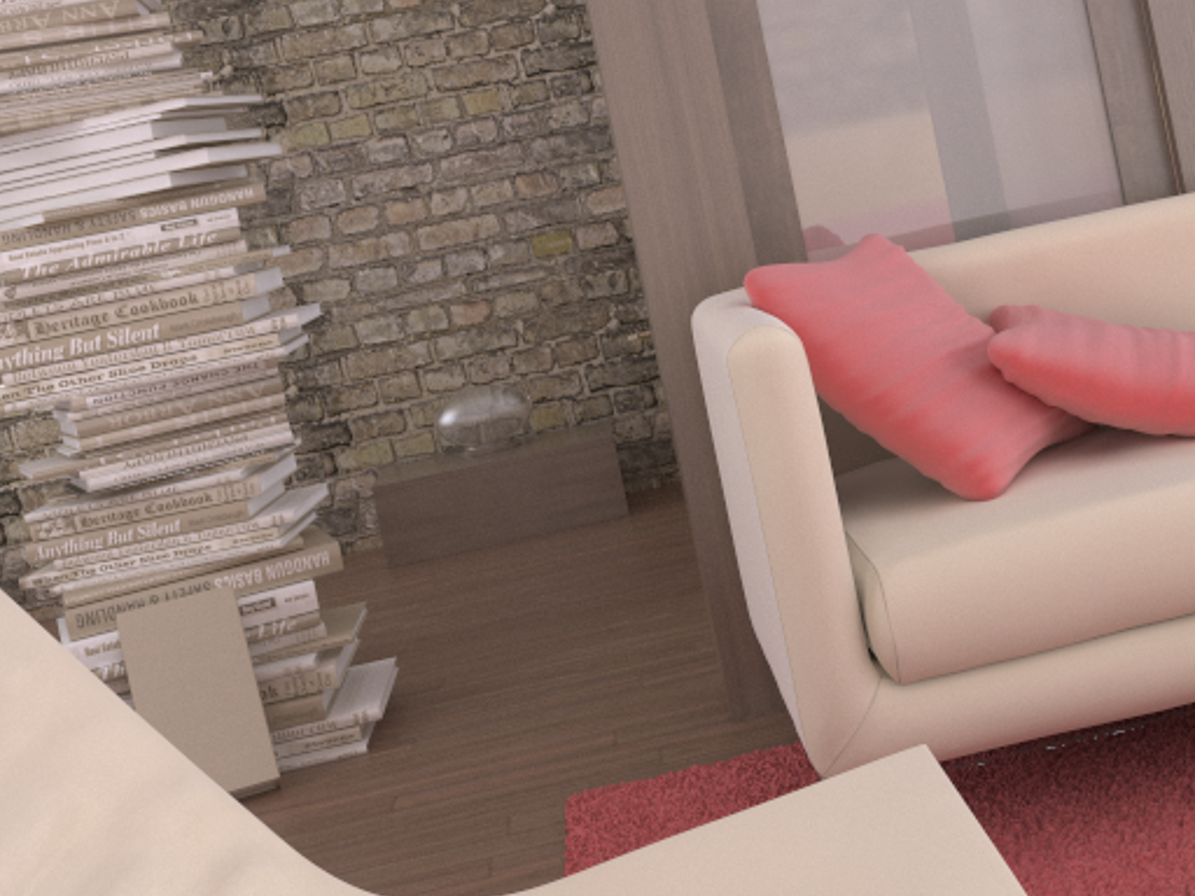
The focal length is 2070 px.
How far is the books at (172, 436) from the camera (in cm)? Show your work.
Endpoints: (59, 451), (287, 412)
True size ≈ 46.7 cm
Size in the image = √((287 − 59)² + (451 − 412)²) = 231 px
Distance = focal length × true size / size in the image = 2070 × 46.7 / 231 = 418.5 cm
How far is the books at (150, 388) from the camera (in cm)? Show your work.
Endpoints: (54, 409), (278, 362)
True size ≈ 46.1 cm
Size in the image = √((278 − 54)² + (409 − 362)²) = 229 px
Distance = focal length × true size / size in the image = 2070 × 46.1 / 229 = 416.7 cm
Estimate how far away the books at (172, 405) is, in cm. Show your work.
Endpoints: (62, 432), (284, 388)
True size ≈ 45.7 cm
Size in the image = √((284 − 62)² + (432 − 388)²) = 226 px
Distance = focal length × true size / size in the image = 2070 × 45.7 / 226 = 418.6 cm
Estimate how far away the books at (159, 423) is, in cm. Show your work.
Endpoints: (60, 438), (284, 395)
True size ≈ 46.0 cm
Size in the image = √((284 − 60)² + (438 − 395)²) = 228 px
Distance = focal length × true size / size in the image = 2070 × 46.0 / 228 = 417.6 cm
